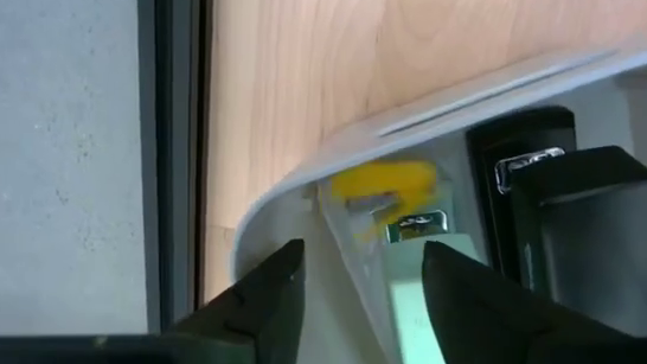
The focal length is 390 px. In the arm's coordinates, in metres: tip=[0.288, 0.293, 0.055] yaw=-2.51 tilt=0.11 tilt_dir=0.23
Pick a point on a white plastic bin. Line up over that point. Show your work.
White plastic bin: at (628, 90)
Going straight down, the gripper lands at: (363, 194)
Gap right in the picture ≈ 0.093 m
Gap up in the picture ≈ 0.042 m
Picture right, in the arm's axes = (cos(yaw), sin(yaw)) = (cos(-2.51), sin(-2.51)) = (-0.807, -0.590)
Picture up, in the arm's axes = (-sin(yaw), cos(yaw)) = (0.590, -0.807)
Move = gap right × picture right + gap up × picture up = 0.093 × (-0.807, -0.590) + 0.042 × (0.590, -0.807) = (-0.050, -0.089) m
Target = tip + move = (0.288, 0.293) + (-0.050, -0.089) = (0.238, 0.204) m
Length of the move = √((-0.050)² + (-0.089)²) = 0.102 m
Already lined up (within 0.02 m)? 0.102 ≥ 0.02, so no
